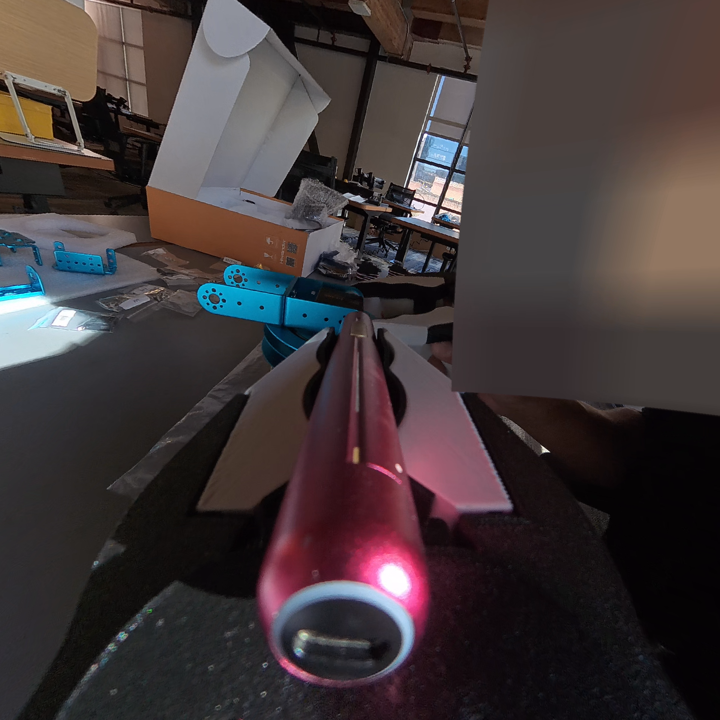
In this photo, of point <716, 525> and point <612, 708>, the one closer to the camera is point <612, 708>.
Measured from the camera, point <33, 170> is 92.5 cm away.
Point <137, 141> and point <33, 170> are 337.5 cm apart.
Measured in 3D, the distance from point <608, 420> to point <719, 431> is 10.1 cm.
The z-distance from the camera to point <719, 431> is 22.0 cm.
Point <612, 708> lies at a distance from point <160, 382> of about 30.1 cm.
